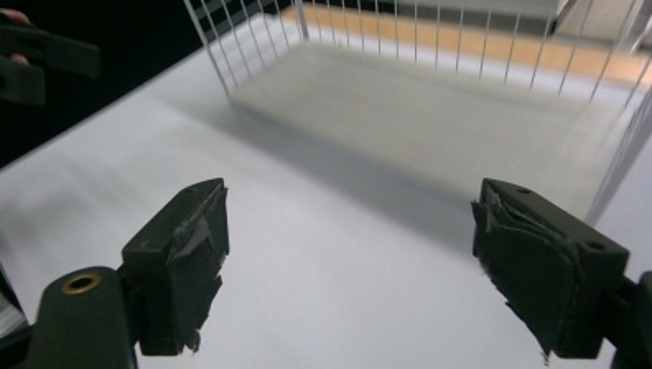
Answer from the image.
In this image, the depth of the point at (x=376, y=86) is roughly 398 mm.
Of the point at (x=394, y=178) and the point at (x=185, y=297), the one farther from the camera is the point at (x=394, y=178).
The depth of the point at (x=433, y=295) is 246 mm.
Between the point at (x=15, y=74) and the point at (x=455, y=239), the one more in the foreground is the point at (x=15, y=74).
